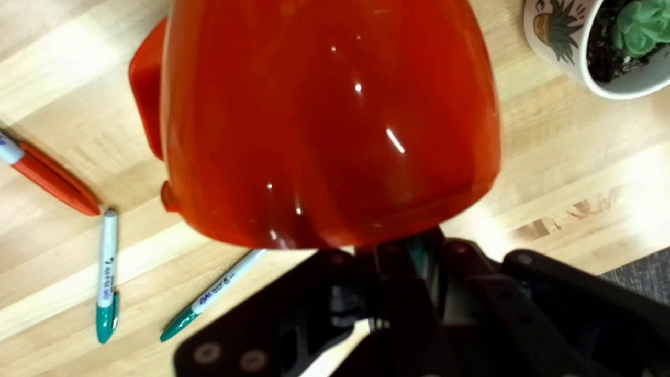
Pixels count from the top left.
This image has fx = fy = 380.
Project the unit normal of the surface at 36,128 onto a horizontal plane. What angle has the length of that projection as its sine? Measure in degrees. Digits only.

0

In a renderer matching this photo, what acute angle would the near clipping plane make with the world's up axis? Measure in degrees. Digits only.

52

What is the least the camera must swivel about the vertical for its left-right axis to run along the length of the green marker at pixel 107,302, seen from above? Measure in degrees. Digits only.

71

